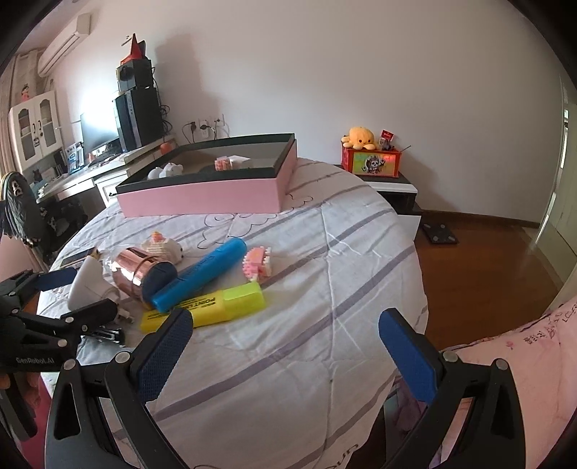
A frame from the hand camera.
the spot at pixel (101, 254) distance from lens: 9.3 inches
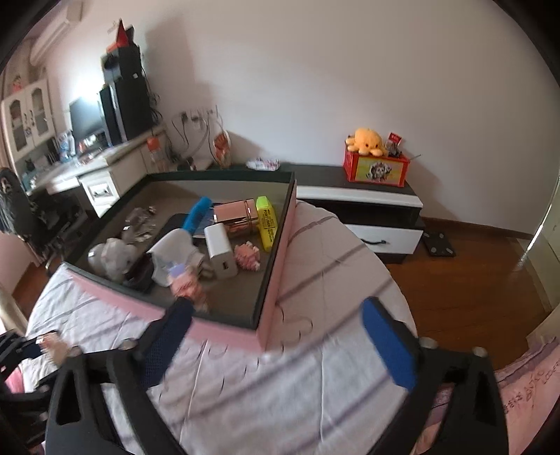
the spot at pixel (414, 254) distance from lens: 46.4 inches
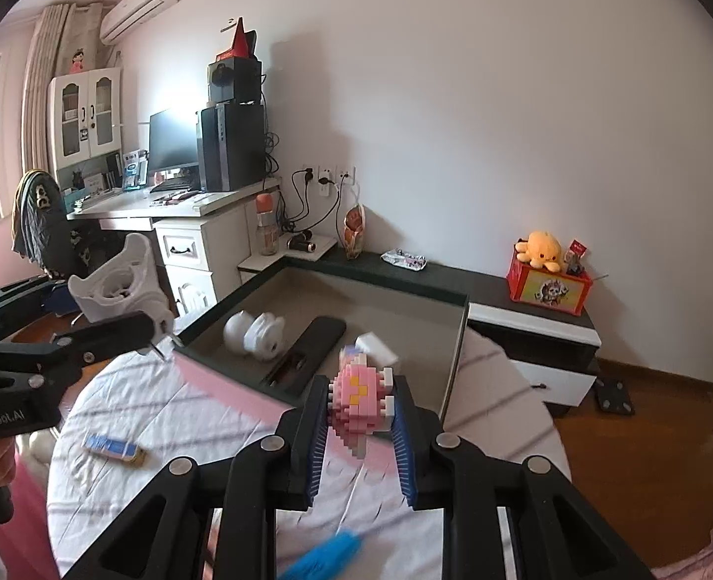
the spot at pixel (352, 86) distance from lens: 43.3 inches
